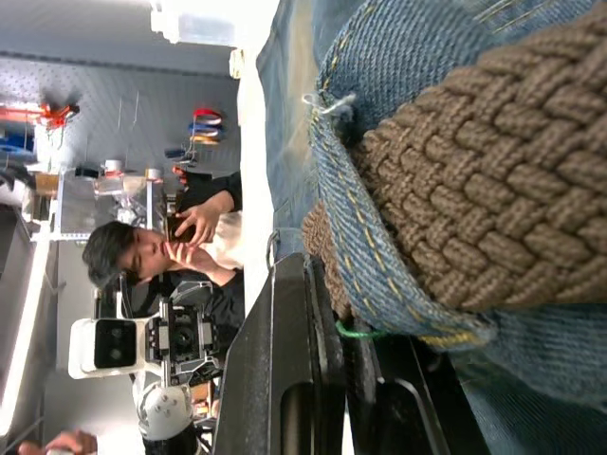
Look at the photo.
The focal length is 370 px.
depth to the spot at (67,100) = 102.5 centimetres
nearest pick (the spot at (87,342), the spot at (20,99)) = the spot at (87,342)
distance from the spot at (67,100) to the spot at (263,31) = 76.0 centimetres
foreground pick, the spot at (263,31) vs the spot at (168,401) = the spot at (168,401)
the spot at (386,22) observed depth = 6.9 centimetres
